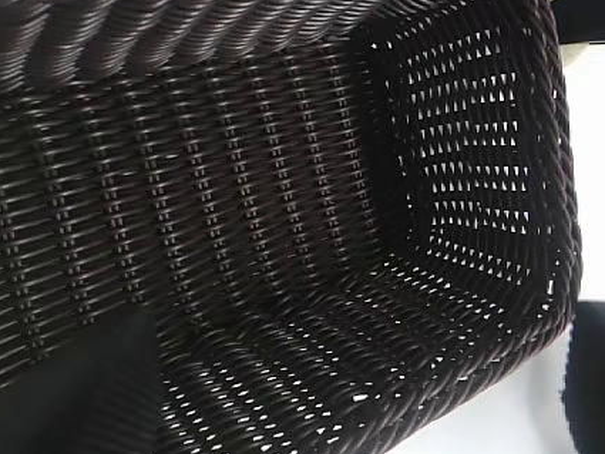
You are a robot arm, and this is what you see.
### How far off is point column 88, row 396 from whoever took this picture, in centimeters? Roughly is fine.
about 10 cm

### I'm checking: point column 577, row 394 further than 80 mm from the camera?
yep

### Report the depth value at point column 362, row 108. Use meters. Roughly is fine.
about 0.38 m

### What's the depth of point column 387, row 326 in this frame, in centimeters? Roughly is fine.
about 34 cm

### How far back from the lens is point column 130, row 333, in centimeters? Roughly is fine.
about 11 cm

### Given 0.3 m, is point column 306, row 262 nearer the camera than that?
nope

